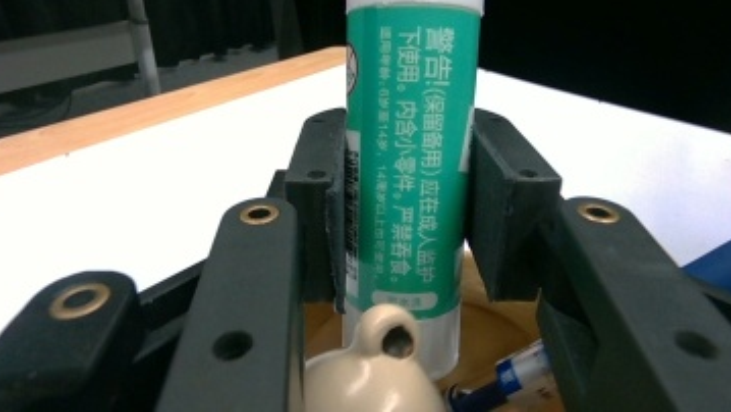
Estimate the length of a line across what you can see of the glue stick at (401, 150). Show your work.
Physical span: about 2.5 cm
Endpoints: (347, 150), (469, 152)
Apparent span = sqrt((469 - 347)^2 + (152 - 150)^2) = 122 px
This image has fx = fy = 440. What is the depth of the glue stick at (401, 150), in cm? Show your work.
Distance = focal length * physical span / apparent span = 440 * 2.5 / 122 = 9.0 cm
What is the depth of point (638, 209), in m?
0.288
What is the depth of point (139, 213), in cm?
25.3
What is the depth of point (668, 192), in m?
0.306
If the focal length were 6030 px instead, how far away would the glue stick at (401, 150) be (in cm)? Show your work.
Distance = focal length * physical span / apparent span = 6030 * 2.5 / 122 = 123.6 cm
